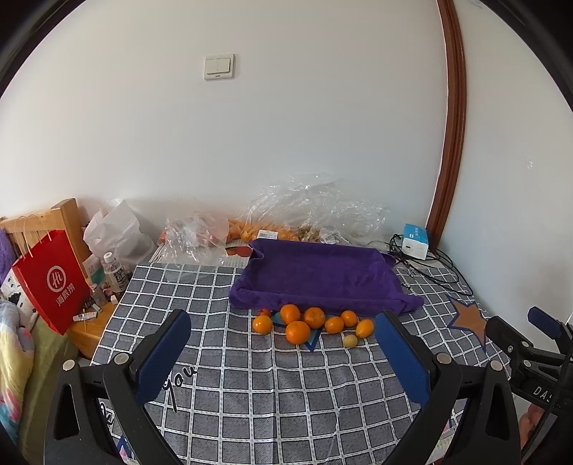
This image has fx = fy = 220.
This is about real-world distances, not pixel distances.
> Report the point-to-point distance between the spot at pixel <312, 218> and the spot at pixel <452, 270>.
51.2 cm
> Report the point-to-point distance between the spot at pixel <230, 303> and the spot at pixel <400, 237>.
63.0 cm
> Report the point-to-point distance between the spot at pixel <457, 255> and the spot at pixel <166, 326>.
85.6 cm
